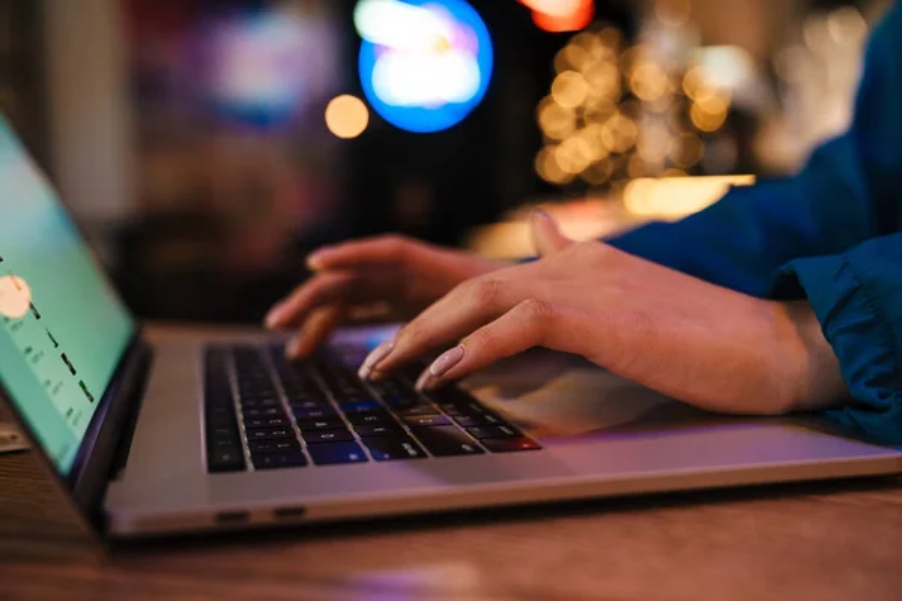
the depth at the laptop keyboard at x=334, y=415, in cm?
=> Approx. 49.7 cm
